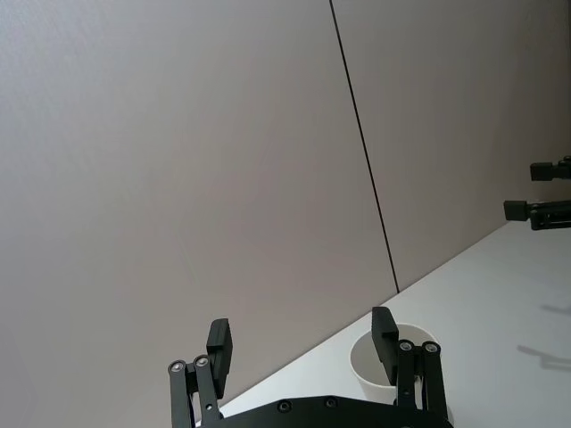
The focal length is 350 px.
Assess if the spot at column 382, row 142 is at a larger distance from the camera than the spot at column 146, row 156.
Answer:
yes
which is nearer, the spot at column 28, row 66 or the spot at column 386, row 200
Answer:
the spot at column 28, row 66
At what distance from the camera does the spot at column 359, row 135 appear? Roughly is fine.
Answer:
53 cm
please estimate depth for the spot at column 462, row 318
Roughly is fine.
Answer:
51 cm
